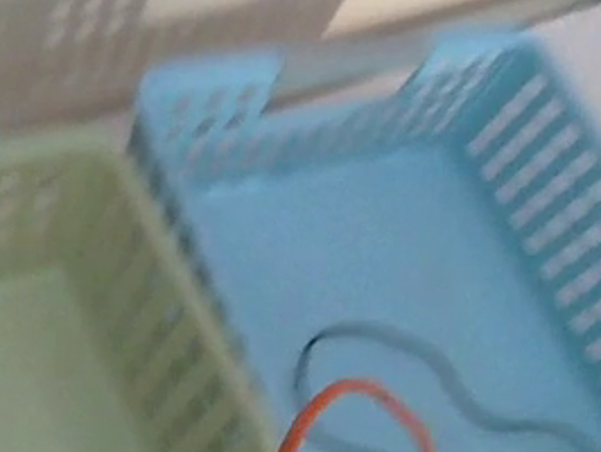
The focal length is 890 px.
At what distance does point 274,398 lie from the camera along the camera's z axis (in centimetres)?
36.4

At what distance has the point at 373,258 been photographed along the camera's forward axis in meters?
0.423

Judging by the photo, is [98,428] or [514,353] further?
[514,353]

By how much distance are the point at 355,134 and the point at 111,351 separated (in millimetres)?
162

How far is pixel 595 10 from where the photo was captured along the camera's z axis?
614 mm

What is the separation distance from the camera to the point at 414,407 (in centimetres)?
38.9

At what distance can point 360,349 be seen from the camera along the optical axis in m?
0.394

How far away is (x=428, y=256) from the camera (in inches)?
17.19

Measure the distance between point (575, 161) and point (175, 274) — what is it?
0.213 meters

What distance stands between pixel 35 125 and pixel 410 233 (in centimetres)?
18.7

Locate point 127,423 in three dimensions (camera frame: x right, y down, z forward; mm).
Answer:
(-66, 76, 336)

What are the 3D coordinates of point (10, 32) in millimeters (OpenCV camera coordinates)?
(-114, -76, 345)

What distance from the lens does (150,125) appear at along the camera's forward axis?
0.315m

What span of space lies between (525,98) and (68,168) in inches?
8.94

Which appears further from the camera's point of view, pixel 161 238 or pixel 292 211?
pixel 292 211

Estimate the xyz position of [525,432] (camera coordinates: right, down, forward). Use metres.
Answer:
(0.101, 0.094, 0.404)

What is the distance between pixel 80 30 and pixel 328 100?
111 mm

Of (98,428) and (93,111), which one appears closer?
(98,428)

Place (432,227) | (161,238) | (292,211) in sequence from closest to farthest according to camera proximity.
1. (161,238)
2. (292,211)
3. (432,227)

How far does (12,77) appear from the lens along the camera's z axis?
0.371 meters

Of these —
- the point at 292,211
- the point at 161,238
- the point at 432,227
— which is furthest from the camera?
the point at 432,227

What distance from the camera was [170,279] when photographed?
0.293 meters

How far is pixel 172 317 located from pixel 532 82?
0.219 metres
